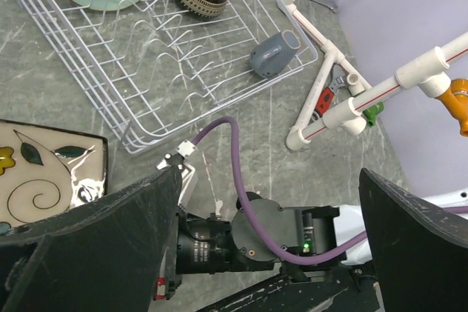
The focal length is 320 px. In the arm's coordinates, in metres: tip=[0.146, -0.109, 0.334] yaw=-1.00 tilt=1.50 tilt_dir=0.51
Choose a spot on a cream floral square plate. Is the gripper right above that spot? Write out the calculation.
Cream floral square plate: pixel (37, 173)
Going straight down, the gripper lands at: (99, 273)
Error right in the image ~ -0.095 m
Error up in the image ~ 0.085 m
Image right, in the arm's axes = (cos(yaw), sin(yaw)) = (cos(-1.00), sin(-1.00)) = (0.540, -0.841)
Image up, in the arm's axes = (-sin(yaw), cos(yaw)) = (0.841, 0.540)
Move = error right * image right + error up * image up = -0.095 * (0.540, -0.841) + 0.085 * (0.841, 0.540) = (0.020, 0.126) m
New position = tip + move = (0.146, -0.109) + (0.020, 0.126) = (0.166, 0.017) m
Distance to move = sqrt(0.020**2 + 0.126**2) = 0.128 m
Lined up (within 0.02 m)? 0.128 >= 0.02, so no
